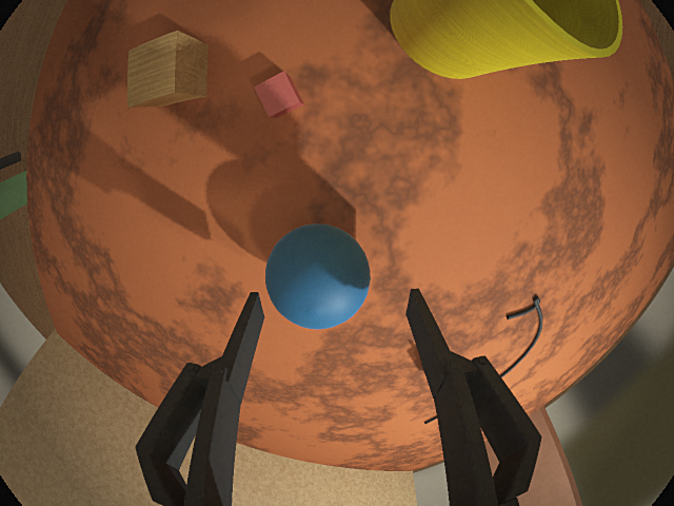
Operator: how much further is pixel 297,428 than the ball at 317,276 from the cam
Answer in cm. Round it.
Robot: 23 centimetres
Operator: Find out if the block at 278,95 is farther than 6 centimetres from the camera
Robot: yes
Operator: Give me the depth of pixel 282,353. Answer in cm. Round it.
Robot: 25 centimetres
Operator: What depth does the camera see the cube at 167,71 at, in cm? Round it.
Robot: 9 centimetres
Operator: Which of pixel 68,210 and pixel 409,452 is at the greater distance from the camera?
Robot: pixel 409,452
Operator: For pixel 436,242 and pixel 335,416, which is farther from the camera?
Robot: pixel 335,416
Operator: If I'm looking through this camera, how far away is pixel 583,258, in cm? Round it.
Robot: 19 centimetres
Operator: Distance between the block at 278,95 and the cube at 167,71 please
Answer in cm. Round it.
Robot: 7 centimetres
